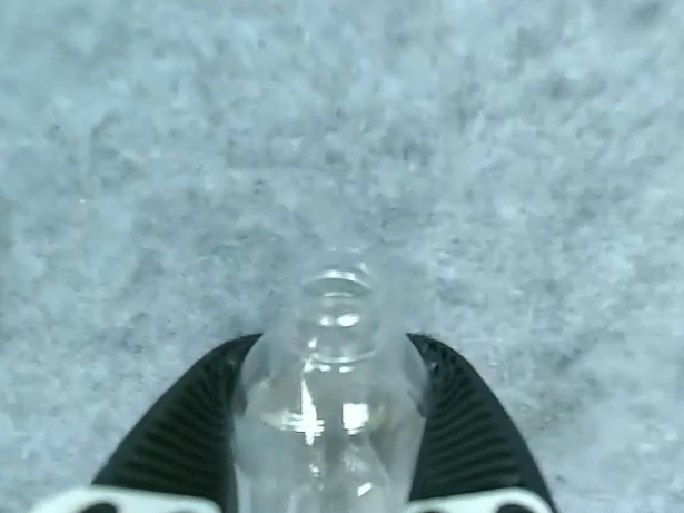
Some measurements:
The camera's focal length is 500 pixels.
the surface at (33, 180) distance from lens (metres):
0.10
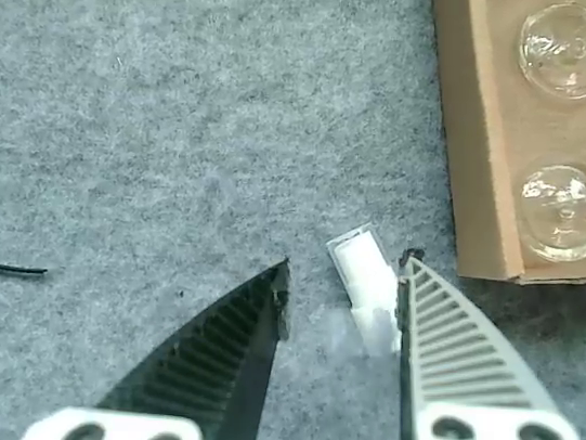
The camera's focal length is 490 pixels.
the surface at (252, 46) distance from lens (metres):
0.18
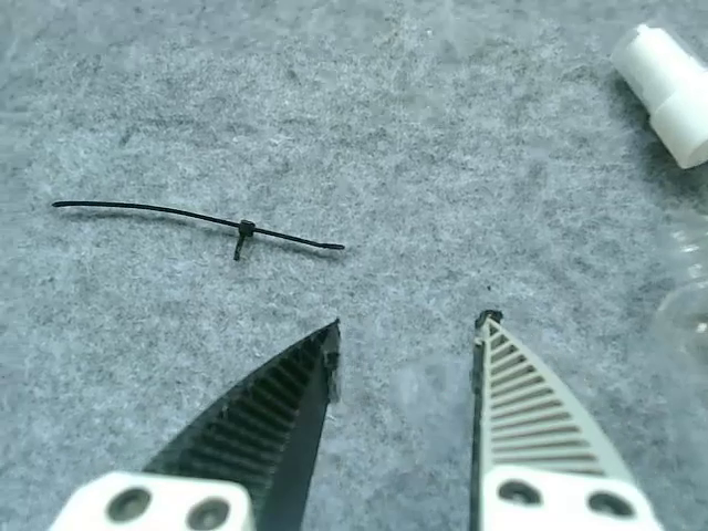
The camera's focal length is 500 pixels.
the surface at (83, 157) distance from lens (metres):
0.19
